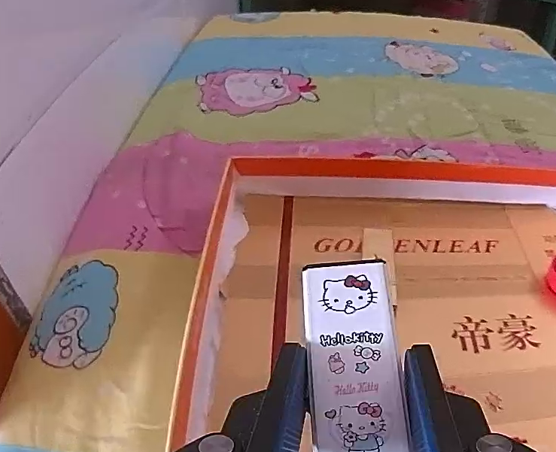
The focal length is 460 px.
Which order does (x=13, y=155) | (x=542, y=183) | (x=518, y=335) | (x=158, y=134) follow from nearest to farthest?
1. (x=518, y=335)
2. (x=13, y=155)
3. (x=542, y=183)
4. (x=158, y=134)

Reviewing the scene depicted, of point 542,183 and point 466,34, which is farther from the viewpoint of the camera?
point 466,34

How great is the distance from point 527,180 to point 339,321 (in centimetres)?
22.5

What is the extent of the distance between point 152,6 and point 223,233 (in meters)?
0.315

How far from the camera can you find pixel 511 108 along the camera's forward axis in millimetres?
410

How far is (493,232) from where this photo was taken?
0.899ft

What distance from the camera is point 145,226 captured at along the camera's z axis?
294 mm

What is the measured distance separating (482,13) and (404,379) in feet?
7.452

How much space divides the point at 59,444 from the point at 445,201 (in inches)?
10.73

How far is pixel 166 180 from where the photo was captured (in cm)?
32.8

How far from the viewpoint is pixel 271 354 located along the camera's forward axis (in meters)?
0.217

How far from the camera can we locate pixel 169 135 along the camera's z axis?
37.3cm

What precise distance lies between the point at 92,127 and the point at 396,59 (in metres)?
0.336

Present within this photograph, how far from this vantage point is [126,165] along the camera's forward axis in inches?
13.87

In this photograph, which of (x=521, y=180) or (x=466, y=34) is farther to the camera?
(x=466, y=34)

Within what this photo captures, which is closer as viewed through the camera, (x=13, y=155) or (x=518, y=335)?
(x=518, y=335)

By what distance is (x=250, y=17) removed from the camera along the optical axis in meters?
0.635

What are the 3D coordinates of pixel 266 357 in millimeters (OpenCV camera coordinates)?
(-7, 63, 219)

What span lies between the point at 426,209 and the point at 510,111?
0.199 meters

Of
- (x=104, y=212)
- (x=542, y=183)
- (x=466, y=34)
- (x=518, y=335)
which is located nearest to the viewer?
(x=518, y=335)

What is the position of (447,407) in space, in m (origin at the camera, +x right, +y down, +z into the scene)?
(0.035, 0.039, 0.088)

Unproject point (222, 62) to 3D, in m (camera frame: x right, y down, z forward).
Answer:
(-0.067, -0.183, 0.500)

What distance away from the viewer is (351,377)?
11.3cm
